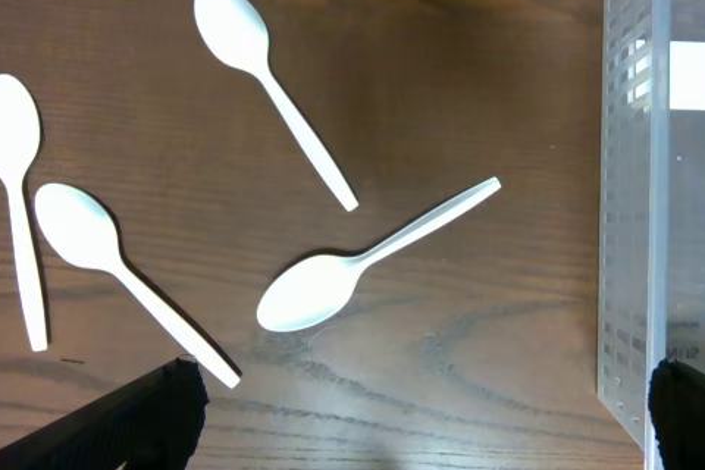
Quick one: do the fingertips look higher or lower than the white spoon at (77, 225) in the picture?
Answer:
lower
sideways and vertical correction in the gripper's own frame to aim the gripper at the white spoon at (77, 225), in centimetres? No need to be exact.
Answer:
left: 21 centimetres, then down: 6 centimetres
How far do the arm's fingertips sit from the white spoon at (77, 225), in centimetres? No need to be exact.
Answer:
29 centimetres
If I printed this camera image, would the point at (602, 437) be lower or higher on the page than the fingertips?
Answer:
lower
